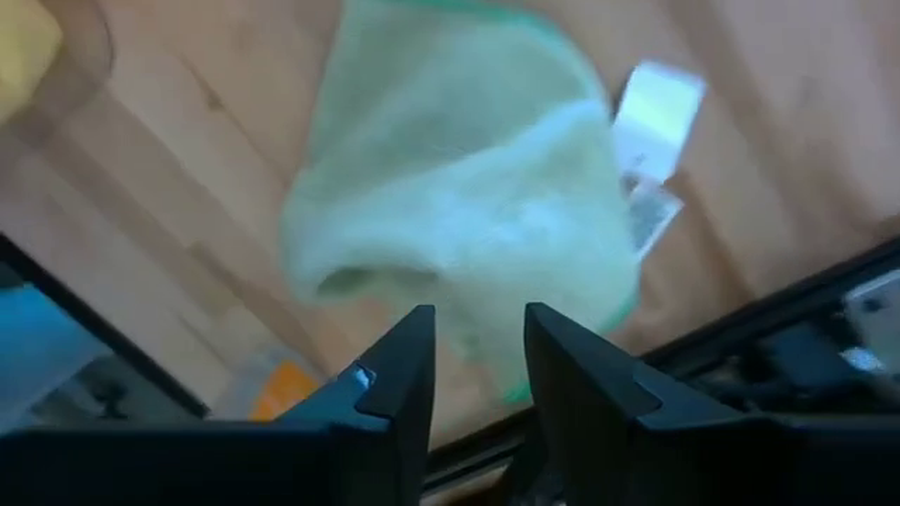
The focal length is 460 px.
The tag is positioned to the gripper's right.
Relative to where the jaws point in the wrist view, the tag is 0.037m up.
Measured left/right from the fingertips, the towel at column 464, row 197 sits 0.005m left.
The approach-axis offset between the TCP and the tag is 0.137m.
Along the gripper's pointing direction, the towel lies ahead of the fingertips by 0.069m.
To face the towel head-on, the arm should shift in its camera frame up.
